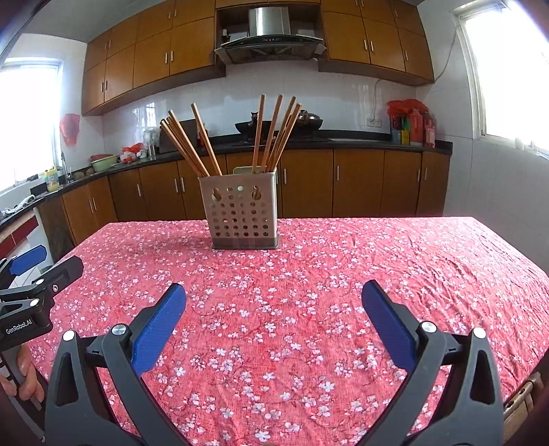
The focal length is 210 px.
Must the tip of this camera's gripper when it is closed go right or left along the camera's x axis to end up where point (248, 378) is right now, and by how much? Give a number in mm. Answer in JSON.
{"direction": "left", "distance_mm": 26}

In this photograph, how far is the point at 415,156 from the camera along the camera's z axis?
139.4 centimetres

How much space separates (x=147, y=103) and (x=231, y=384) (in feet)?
8.31

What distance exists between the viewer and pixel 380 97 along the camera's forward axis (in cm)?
171.4

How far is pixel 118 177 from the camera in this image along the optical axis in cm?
146.7

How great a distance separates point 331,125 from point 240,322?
2036 millimetres

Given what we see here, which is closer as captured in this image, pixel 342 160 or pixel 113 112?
pixel 342 160

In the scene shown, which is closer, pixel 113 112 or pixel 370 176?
pixel 370 176

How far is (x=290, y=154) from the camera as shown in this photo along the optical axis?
143.1 centimetres

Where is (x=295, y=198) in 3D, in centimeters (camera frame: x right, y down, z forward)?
(15.9, -18.2, 155.8)

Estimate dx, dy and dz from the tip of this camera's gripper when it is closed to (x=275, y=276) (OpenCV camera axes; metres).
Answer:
(0.000, 0.046, 0.194)

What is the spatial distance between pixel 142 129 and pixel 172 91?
537mm

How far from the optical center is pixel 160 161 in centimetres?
143.0

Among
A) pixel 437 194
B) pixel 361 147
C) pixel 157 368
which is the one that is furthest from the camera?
pixel 437 194

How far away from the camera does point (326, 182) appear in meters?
1.51

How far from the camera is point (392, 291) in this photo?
26.3 centimetres

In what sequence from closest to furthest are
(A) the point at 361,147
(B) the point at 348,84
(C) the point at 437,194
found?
(A) the point at 361,147, (C) the point at 437,194, (B) the point at 348,84

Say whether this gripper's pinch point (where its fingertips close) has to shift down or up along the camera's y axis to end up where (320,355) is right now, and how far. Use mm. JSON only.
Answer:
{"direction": "down", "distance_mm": 103}

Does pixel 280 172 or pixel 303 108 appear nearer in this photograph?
pixel 280 172

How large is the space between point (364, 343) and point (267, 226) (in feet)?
0.84

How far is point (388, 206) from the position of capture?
5.156ft

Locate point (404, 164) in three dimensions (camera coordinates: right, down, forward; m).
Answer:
(1.051, -0.471, 1.427)

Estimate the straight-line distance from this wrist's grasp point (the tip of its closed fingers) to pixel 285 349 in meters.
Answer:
0.12

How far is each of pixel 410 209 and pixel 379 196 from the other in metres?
0.37

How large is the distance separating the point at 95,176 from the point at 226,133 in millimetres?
1308

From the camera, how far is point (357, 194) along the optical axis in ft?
5.05

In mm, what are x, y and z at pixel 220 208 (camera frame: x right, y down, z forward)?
(-97, -26, 371)
